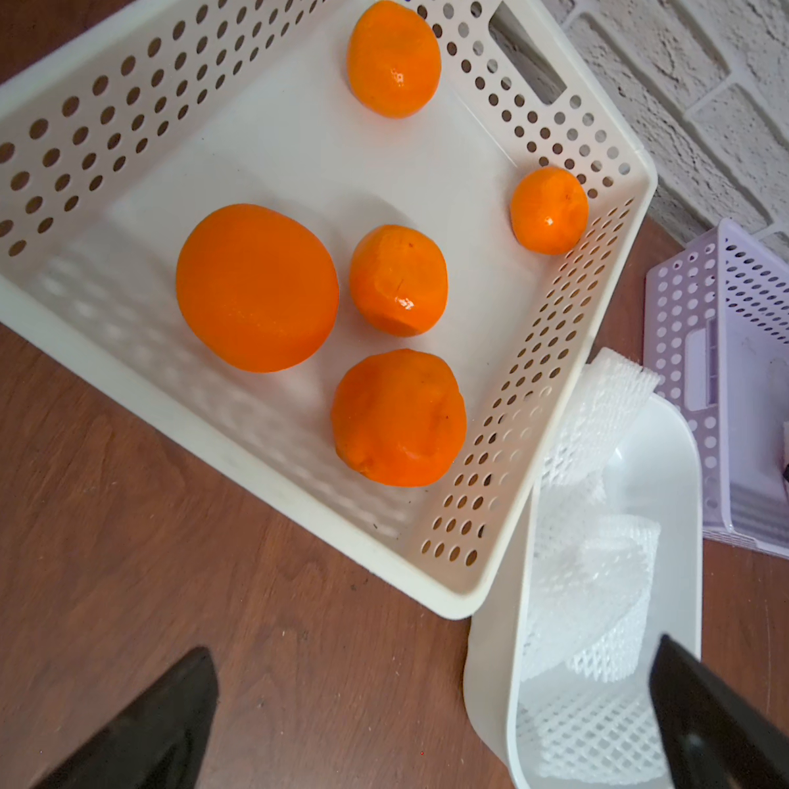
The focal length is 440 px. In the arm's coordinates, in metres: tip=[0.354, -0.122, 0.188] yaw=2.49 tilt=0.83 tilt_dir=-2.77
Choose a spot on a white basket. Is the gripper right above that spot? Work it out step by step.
White basket: pixel (41, 158)
Going straight down, the gripper lands at: (279, 567)
Error right in the picture ≈ -0.111 m
Error up in the picture ≈ 0.156 m
Picture right, in the arm's axes = (cos(yaw), sin(yaw)) = (cos(2.49), sin(2.49)) = (-0.795, 0.606)
Picture up, in the arm's axes = (-sin(yaw), cos(yaw)) = (-0.606, -0.795)
Move = error right × picture right + error up × picture up = -0.111 × (-0.795, 0.606) + 0.156 × (-0.606, -0.795) = (-0.006, -0.191) m
New position = tip + move = (0.354, -0.122) + (-0.006, -0.191) = (0.348, -0.313) m
Distance to move = √((-0.006)² + (-0.191)²) = 0.191 m
Lined up (within 0.02 m)? 0.191 ≥ 0.02, so no
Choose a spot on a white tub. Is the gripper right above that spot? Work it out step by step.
White tub: pixel (669, 478)
Going straight down, the gripper lands at: (279, 567)
Error right in the picture ≈ 0.278 m
Error up in the picture ≈ 0.051 m
Picture right, in the arm's axes = (cos(yaw), sin(yaw)) = (cos(2.49), sin(2.49)) = (-0.795, 0.606)
Picture up, in the arm's axes = (-sin(yaw), cos(yaw)) = (-0.606, -0.795)
Move = error right × picture right + error up × picture up = 0.278 × (-0.795, 0.606) + 0.051 × (-0.606, -0.795) = (-0.252, 0.128) m
New position = tip + move = (0.354, -0.122) + (-0.252, 0.128) = (0.102, 0.006) m
Distance to move = √((-0.252)² + 0.128²) = 0.283 m
Lined up (within 0.02 m)? 0.283 ≥ 0.02, so no
